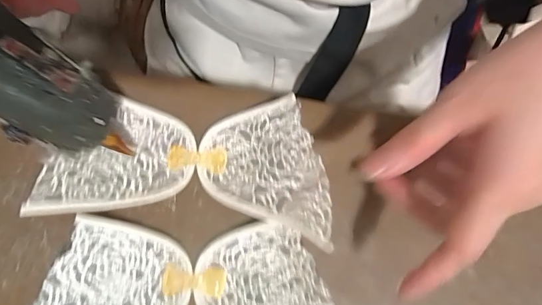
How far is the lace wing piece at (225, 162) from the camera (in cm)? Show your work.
Endpoints: (37, 176), (332, 209)
Physical size ≈ 22.0 cm
Apparent size = sqrt((332 - 37)^2 + (209 - 176)^2) = 297 px
Focal length ≈ 390 px
Distance from the camera = focal length * physical size / apparent size = 390 * 22.0 / 297 = 28.9 cm
